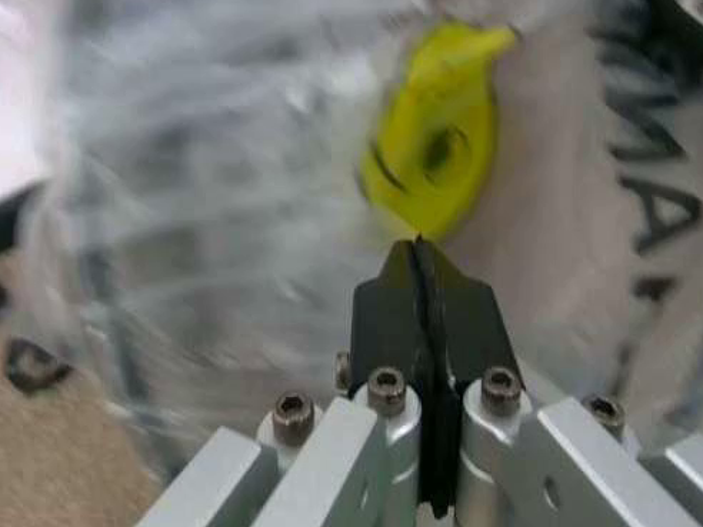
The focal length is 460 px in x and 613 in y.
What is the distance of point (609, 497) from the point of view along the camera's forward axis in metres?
0.061

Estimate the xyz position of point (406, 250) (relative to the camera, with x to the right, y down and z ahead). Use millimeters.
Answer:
(16, -3, 130)

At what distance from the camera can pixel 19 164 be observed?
0.450 meters

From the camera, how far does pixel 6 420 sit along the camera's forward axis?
0.443m

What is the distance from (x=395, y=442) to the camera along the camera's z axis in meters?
0.085

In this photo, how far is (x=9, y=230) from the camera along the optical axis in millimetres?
488

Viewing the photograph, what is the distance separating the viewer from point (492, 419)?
3.40 inches

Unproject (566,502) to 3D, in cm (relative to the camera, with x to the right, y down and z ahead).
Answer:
(3.4, 2.8, 7.0)

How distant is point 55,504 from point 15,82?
0.912 ft

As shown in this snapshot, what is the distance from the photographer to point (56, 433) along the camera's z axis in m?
0.447

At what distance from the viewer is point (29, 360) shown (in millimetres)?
465

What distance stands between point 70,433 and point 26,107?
8.88 inches

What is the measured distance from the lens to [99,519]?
429 millimetres

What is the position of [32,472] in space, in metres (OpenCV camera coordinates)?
(-0.289, 0.142, 0.432)

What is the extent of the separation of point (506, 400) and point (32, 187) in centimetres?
52.6
